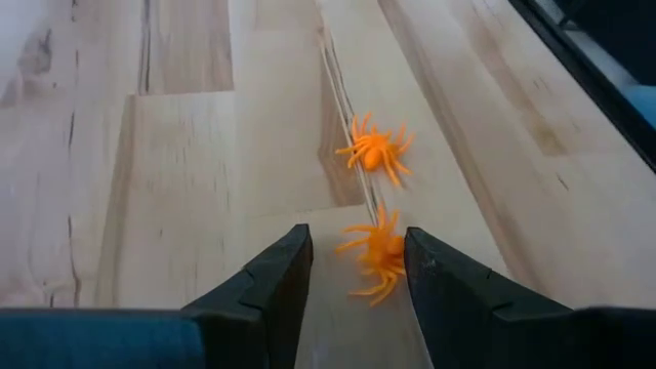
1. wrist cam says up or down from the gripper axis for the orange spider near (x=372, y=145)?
In the wrist camera image, pointing straight at the orange spider near (x=372, y=145) requires the gripper to move up.
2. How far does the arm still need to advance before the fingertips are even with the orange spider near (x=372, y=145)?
The gripper's remaining advance to be level with the orange spider near (x=372, y=145) is 49mm.
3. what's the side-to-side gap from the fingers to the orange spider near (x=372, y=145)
For the fingers to line up with the orange spider near (x=372, y=145), the hand should shift 8mm to the right.
